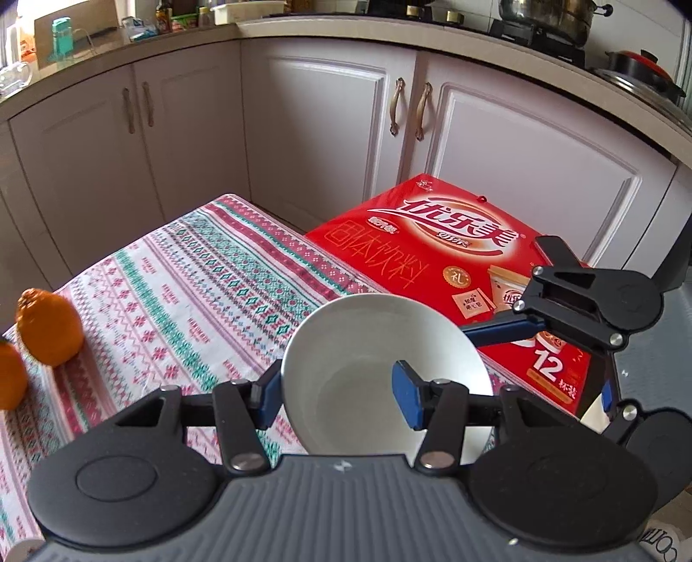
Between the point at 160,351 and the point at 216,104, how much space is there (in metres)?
0.92

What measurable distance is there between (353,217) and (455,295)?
0.20 m

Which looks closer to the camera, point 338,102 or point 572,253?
point 572,253

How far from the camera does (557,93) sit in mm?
416

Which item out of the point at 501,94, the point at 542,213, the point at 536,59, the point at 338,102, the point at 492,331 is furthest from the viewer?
the point at 338,102

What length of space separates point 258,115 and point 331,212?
0.43 meters

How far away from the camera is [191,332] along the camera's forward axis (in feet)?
1.02

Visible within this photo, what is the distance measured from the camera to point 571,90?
36.6 centimetres

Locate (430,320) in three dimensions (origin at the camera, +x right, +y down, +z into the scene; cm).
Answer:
(5.1, 1.7, 18.0)

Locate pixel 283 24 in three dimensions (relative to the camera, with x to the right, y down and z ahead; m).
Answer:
(-0.156, -0.696, 0.619)

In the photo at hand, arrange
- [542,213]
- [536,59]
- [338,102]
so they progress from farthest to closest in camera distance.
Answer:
[338,102]
[542,213]
[536,59]

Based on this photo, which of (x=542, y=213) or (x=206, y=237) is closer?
(x=206, y=237)

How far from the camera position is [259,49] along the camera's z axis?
0.76m

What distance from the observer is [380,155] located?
2.480ft

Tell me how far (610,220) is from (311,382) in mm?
679

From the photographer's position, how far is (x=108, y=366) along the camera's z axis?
266mm

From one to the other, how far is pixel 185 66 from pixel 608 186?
3.684ft

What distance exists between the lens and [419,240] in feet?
1.49

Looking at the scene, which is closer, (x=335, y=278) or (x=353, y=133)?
(x=335, y=278)

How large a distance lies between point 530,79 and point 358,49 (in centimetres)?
39.5

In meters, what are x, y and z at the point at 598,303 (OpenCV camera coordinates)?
(0.136, 0.007, 0.132)

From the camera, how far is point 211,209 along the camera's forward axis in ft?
1.51

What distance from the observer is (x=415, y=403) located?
4.44 inches
